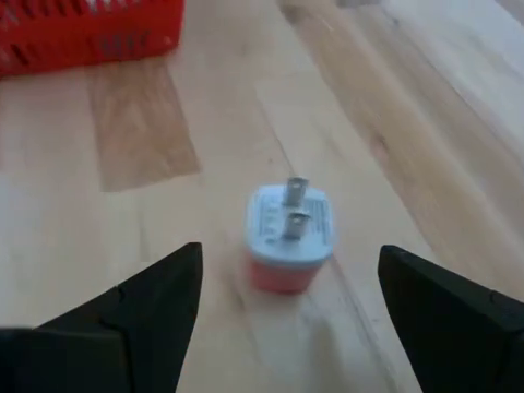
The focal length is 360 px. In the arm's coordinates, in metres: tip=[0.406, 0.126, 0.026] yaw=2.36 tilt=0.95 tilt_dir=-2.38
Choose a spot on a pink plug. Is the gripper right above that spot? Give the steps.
Pink plug: pixel (287, 237)
Going straight down, the gripper lands at: (291, 267)
Error right in the picture ≈ -0.001 m
Error up in the picture ≈ 0.010 m
Picture right, in the arm's axes = (cos(yaw), sin(yaw)) = (cos(2.36), sin(2.36)) = (-0.710, 0.704)
Picture up, in the arm's axes = (-sin(yaw), cos(yaw)) = (-0.704, -0.710)
Move = error right × picture right + error up × picture up = -0.001 × (-0.710, 0.704) + 0.010 × (-0.704, -0.710) = (-0.006, -0.008) m
New position = tip + move = (0.406, 0.126) + (-0.006, -0.008) = (0.400, 0.118) m
Distance to move = √((-0.006)² + (-0.008)²) = 0.010 m
Lined up (within 0.02 m)? 0.010 < 0.02, so yes
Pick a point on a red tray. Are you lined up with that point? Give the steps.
Red tray: pixel (42, 39)
Going straight down, the gripper lands at: (291, 267)
Error right in the picture ≈ -0.120 m
Error up in the picture ≈ 0.118 m
Picture right, in the arm's axes = (cos(yaw), sin(yaw)) = (cos(2.36), sin(2.36)) = (-0.710, 0.704)
Picture up, in the arm's axes = (-sin(yaw), cos(yaw)) = (-0.704, -0.710)
Move = error right × picture right + error up × picture up = -0.120 × (-0.710, 0.704) + 0.118 × (-0.704, -0.710) = (0.002, -0.168) m
New position = tip + move = (0.406, 0.126) + (0.002, -0.168) = (0.408, -0.042) m
Distance to move = √(0.002² + (-0.168)²) = 0.168 m
Lined up (within 0.02 m)? 0.168 ≥ 0.02, so no
